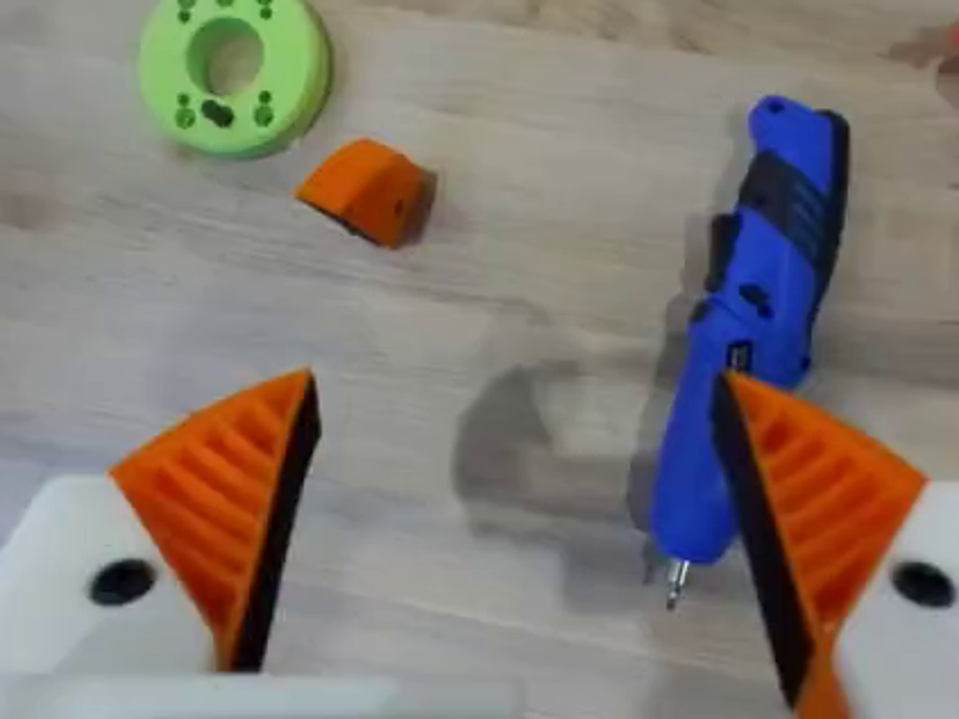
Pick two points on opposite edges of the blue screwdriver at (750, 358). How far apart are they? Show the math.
Actual size ≈ 5.1 cm
Edges: (689, 344), (806, 371)
Size in pixels = √((806 - 689)² + (371 - 344)²) = 120 px
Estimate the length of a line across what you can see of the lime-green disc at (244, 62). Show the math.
Actual size ≈ 9.1 cm
Edges: (139, 62), (329, 62)
Size in pixels = 329 - 139 = 190 px
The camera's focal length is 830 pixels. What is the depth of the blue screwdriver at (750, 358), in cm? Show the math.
Depth = focal length · actual size / size in pixels = 830 · 5.1 / 120 = 35.3 cm
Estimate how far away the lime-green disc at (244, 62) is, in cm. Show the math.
Depth = focal length · actual size / size in pixels = 830 · 9.1 / 190 = 39.8 cm
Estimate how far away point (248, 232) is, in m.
0.407
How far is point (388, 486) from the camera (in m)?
0.400
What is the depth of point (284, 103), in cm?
38.5
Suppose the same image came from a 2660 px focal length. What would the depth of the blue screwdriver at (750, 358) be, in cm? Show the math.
Depth = focal length · actual size / size in pixels = 2660 · 5.1 / 120 = 113.0 cm
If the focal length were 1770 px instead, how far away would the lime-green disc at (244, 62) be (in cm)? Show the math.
Depth = focal length · actual size / size in pixels = 1770 · 9.1 / 190 = 84.8 cm
